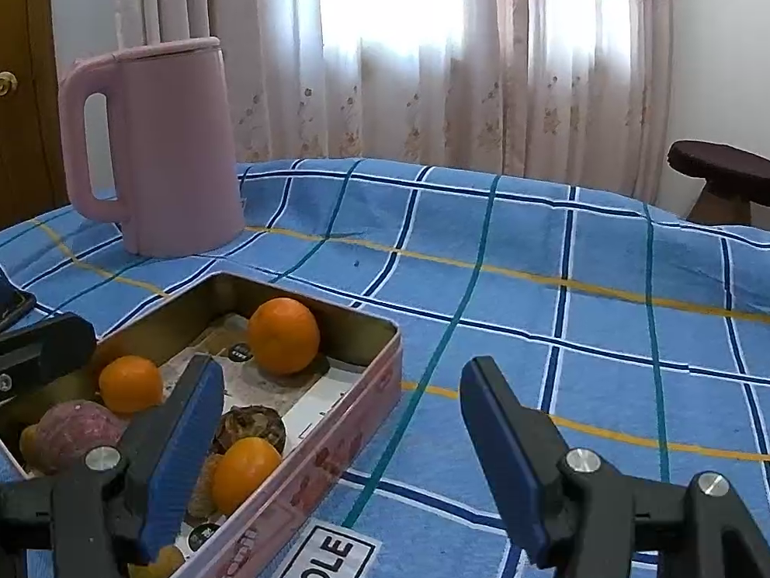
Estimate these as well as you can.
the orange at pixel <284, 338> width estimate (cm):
4
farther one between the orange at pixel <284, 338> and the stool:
stool
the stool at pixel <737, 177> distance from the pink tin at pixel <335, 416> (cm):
199
